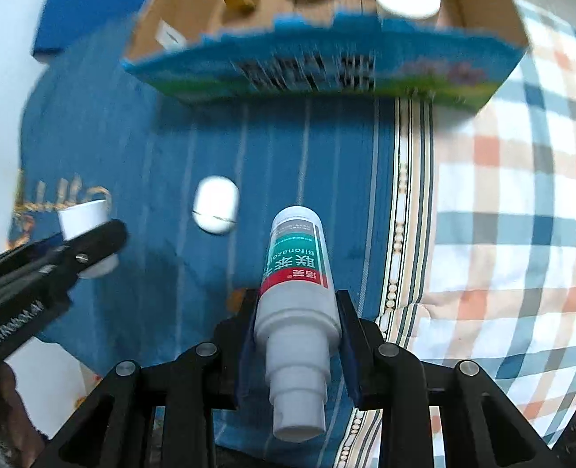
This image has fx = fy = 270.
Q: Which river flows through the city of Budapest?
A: The Danube flows through Budapest.
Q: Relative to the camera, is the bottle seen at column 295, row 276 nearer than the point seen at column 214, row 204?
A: Yes
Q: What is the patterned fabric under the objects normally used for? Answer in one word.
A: Covering
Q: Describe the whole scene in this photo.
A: A black gripper is reaching over a white plastic bottle with a green and red label, which lies on a cloth with blue areas and a checked pattern. Small white objects are scattered to the left, and an open box with a blue patterned side sits at the top.
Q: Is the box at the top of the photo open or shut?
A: It is open.
